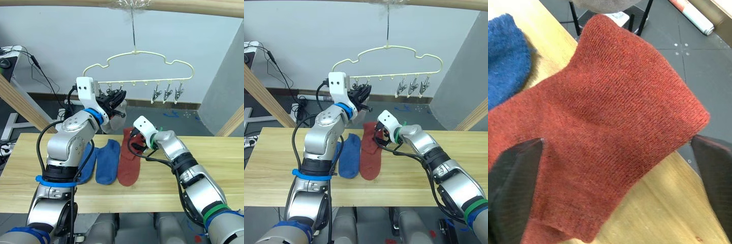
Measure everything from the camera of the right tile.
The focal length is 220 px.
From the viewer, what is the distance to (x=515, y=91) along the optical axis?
5.33 inches

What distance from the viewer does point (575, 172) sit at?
0.11 meters

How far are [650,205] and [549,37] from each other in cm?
13.0

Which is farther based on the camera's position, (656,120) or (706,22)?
(706,22)

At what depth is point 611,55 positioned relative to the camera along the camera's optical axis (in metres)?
0.11

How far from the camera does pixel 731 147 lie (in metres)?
0.08

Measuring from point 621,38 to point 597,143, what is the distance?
5.5 centimetres

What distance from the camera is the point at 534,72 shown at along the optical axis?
0.14 meters

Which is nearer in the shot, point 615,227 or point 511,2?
point 615,227

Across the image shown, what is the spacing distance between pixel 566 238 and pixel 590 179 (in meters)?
0.04

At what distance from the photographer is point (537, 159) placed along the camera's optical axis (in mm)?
89

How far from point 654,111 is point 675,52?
885mm

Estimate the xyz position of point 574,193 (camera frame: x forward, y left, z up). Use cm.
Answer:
(10.7, 1.8, -3.6)

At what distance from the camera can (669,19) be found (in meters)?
0.94

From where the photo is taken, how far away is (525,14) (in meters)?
0.15

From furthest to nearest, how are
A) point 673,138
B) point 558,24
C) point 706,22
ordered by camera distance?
1. point 706,22
2. point 558,24
3. point 673,138

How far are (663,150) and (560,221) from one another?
0.199 ft

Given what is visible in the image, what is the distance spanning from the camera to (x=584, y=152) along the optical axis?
0.11 metres

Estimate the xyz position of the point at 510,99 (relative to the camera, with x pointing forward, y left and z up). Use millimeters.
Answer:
(122, 58, 13)

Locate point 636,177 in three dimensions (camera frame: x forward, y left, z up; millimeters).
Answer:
(108, -13, -28)

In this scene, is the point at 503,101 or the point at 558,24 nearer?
the point at 503,101

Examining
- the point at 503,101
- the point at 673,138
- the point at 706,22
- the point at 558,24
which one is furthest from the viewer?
the point at 706,22

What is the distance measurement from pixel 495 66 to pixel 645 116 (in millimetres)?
103
